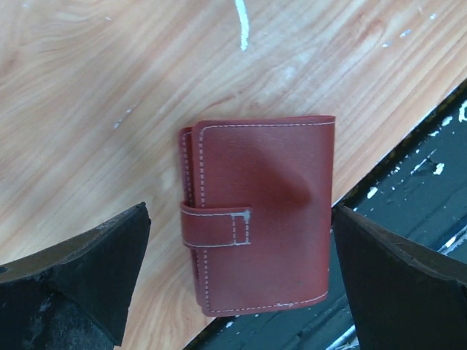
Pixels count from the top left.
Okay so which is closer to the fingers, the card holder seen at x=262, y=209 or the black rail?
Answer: the card holder
